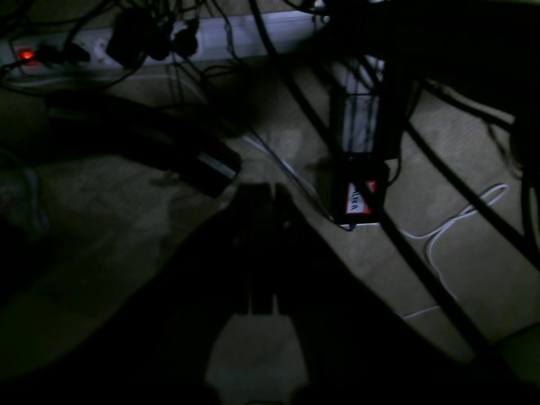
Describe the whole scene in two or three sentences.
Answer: The photo shows a dimly lit, brownish surface cluttered with electrical gear and tangled cables. A pale strip with plugs in it runs along the top, with dark objects lying below it. The black silhouette of the gripper fills the lower middle of the view.
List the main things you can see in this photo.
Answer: A power strip with plugs, black and white cables, a long black object, a dark device with a red and white label, and the dark gripper are in view.
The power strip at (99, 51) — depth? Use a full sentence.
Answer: The camera sees the power strip at (99, 51) at a depth of 48 centimeters.
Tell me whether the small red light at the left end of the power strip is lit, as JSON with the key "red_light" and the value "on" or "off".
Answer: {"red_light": "on"}
